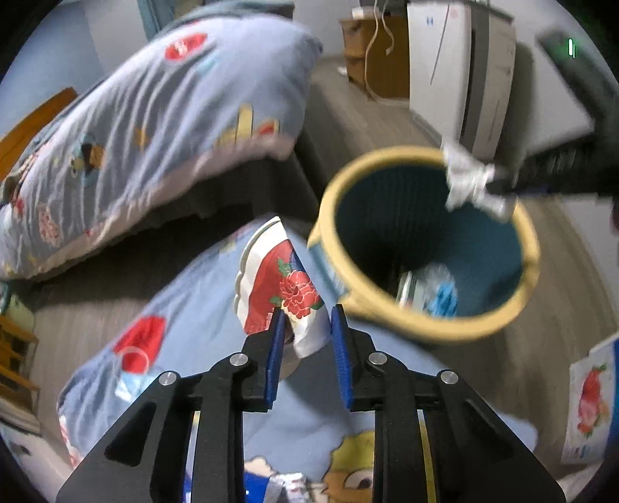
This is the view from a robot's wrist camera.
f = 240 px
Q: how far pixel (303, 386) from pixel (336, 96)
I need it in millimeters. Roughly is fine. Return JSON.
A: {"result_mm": 1460}
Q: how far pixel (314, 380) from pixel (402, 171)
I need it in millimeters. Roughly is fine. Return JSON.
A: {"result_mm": 288}
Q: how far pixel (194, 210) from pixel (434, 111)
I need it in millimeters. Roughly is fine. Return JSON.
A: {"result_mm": 856}
